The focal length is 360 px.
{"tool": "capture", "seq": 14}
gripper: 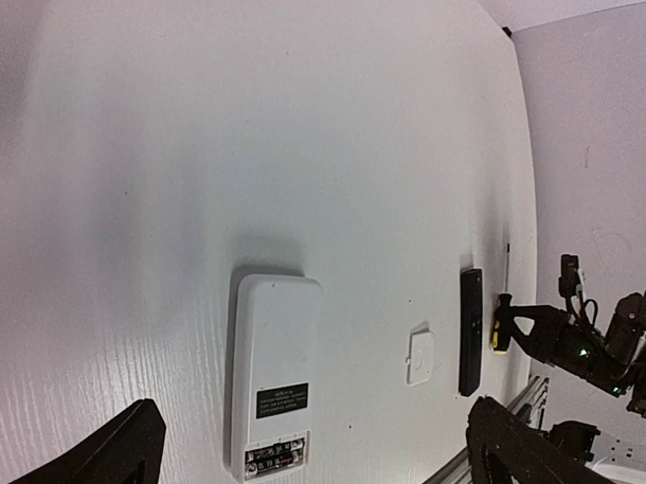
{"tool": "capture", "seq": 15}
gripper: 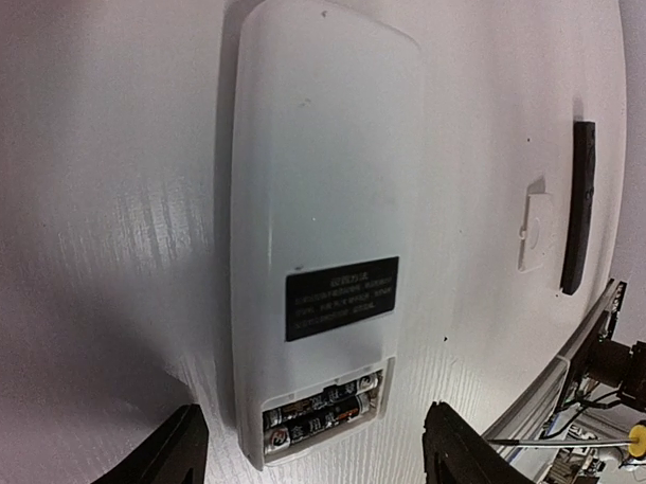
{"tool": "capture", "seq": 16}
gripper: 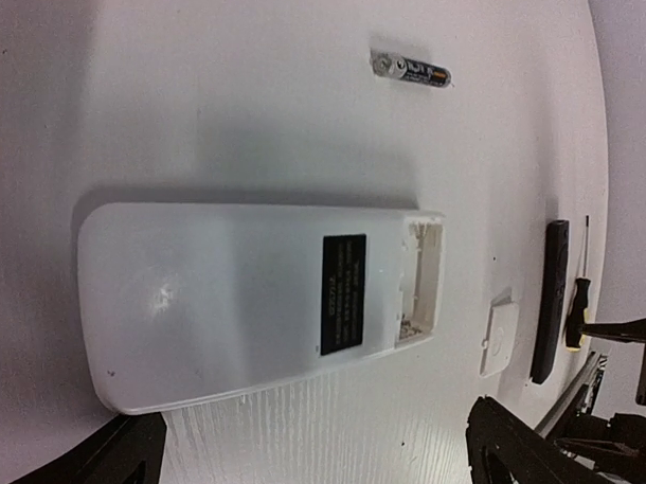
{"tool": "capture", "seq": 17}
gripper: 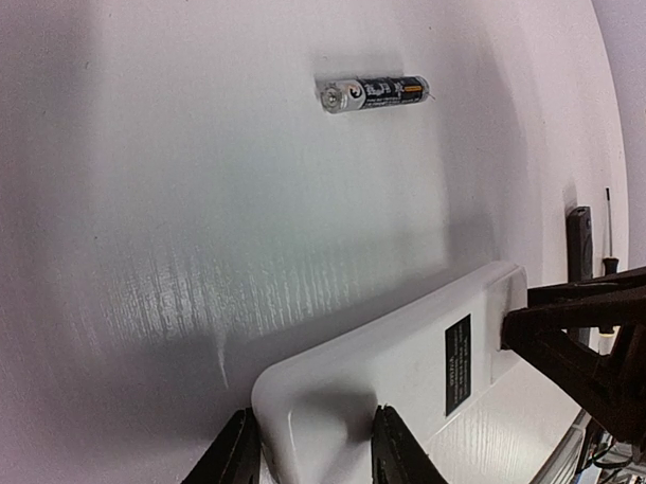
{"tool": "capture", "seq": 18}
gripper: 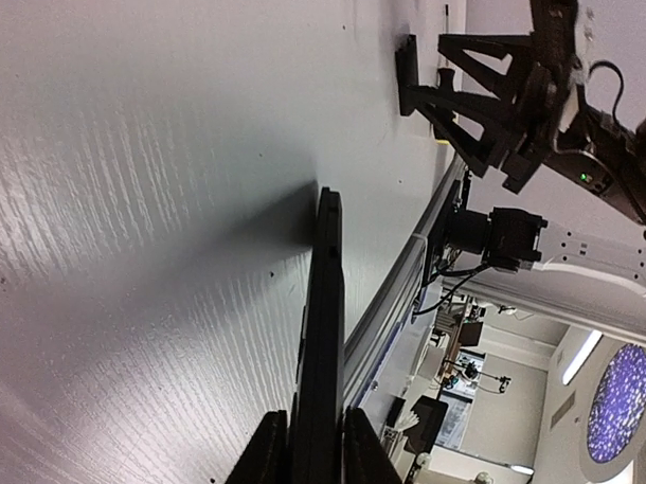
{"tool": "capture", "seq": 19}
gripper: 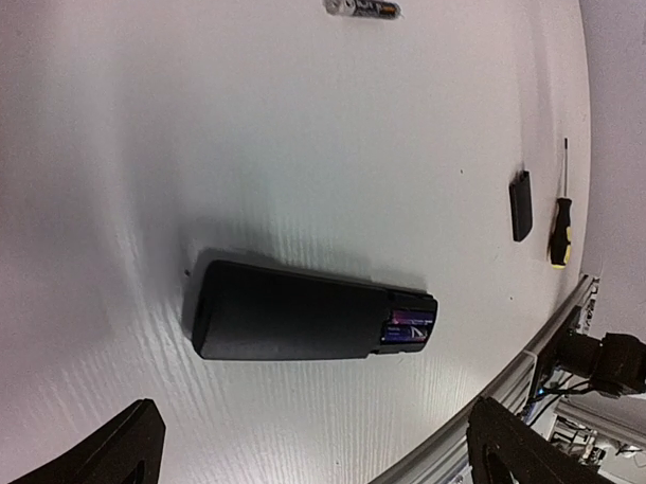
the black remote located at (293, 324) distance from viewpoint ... 15.1cm
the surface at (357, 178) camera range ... 17.2cm
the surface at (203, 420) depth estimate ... 14.4cm
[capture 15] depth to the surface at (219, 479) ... 10.5cm
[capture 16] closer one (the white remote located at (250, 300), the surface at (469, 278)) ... The white remote located at (250, 300)
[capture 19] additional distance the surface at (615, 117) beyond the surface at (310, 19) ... 30.3cm
